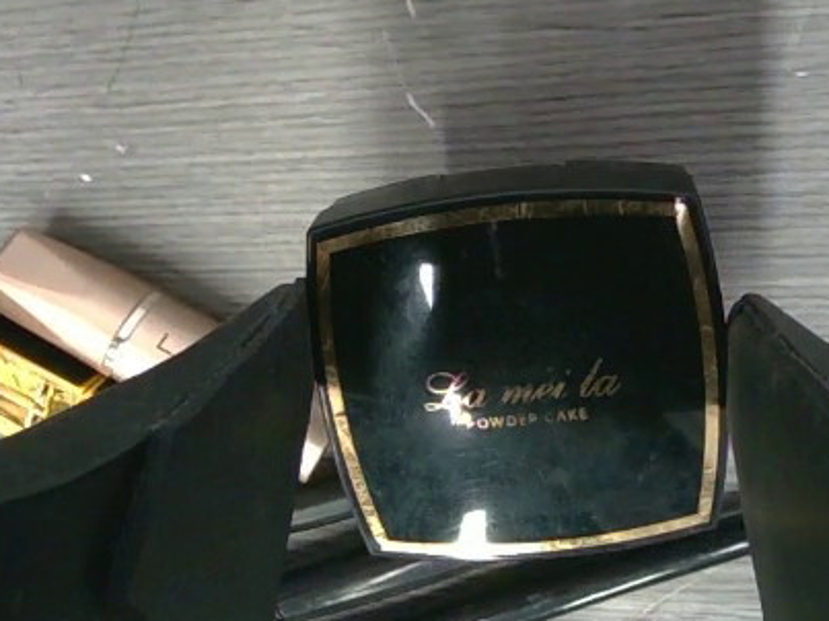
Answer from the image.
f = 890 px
**Would the black compact go between two walls 10 cm apart? (yes/no)**
yes

**How far away from the viewer does the rose-gold tube near (54, 288) sit?**
around 18.3 cm

**What is the distance between the camera and the black compact?**
around 13.2 cm

